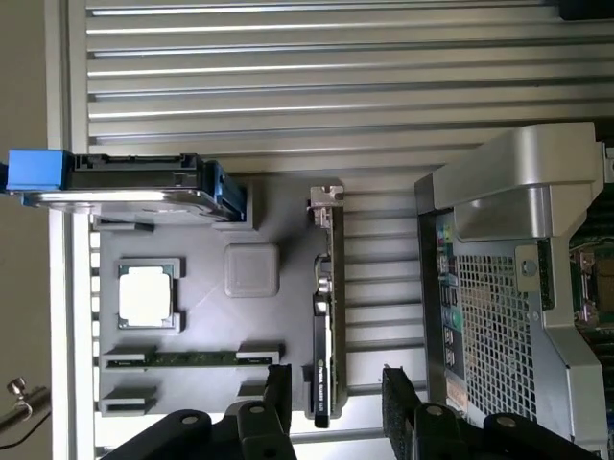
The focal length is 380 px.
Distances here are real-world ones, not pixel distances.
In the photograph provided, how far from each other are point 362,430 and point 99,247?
0.946 ft

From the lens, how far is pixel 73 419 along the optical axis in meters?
0.335

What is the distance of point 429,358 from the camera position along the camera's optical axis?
1.077ft

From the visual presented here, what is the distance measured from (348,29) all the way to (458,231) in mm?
220

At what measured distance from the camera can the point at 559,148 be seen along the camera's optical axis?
18.1cm

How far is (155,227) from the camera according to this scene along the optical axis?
1.103ft

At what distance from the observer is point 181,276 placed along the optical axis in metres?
0.329

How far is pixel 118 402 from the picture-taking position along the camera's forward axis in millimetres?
305

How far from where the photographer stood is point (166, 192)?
0.629 feet

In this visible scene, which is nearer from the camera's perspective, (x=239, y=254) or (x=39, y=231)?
(x=239, y=254)

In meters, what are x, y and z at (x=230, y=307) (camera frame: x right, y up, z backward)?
(-0.067, -0.065, -0.336)

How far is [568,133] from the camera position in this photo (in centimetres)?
18.2

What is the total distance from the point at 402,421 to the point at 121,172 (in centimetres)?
16.9

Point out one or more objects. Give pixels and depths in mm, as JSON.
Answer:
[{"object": "square silver processor chip", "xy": [147, 292], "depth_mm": 319}, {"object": "gpu", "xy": [324, 316], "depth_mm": 262}, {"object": "memory stick", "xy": [192, 358], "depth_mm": 319}]

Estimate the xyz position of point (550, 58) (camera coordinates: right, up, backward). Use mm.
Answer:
(239, 172, -366)

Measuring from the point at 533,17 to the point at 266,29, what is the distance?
263 mm

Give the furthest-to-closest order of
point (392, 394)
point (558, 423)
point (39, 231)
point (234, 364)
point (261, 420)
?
point (39, 231) > point (234, 364) > point (558, 423) > point (392, 394) > point (261, 420)

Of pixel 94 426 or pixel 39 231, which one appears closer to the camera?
pixel 94 426
